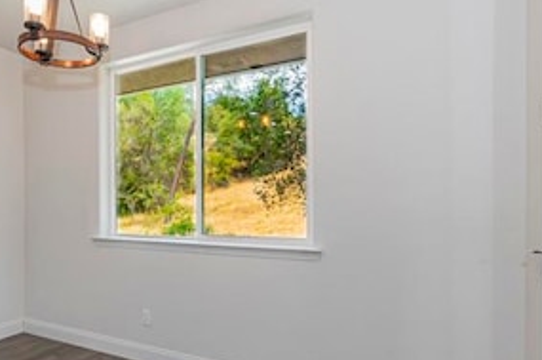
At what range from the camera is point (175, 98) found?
3282mm

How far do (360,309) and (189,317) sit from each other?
3.93 feet

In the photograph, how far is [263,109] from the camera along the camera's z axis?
2.97m

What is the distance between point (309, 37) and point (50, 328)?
3.23 metres

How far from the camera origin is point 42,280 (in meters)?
3.46

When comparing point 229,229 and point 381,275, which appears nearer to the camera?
point 381,275

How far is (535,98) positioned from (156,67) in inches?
97.5

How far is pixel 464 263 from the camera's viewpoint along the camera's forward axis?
237 cm

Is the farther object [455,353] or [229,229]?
[229,229]

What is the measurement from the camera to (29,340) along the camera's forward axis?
10.8 ft

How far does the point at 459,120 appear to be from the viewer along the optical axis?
7.94 ft

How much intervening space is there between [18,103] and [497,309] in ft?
13.1

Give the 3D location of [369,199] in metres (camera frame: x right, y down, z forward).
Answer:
(0.51, 0.13, 2.55)

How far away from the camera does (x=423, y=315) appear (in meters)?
2.41

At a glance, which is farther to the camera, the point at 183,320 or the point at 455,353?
the point at 183,320

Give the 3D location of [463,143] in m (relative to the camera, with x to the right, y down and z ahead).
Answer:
(0.92, -0.17, 2.41)

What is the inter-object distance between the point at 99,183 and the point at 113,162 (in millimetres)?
222

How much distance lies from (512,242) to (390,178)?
63 centimetres

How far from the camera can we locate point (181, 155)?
3.22 metres

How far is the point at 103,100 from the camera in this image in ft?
11.1

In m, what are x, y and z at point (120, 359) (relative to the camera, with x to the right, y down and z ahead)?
(-1.24, 1.45, 3.05)
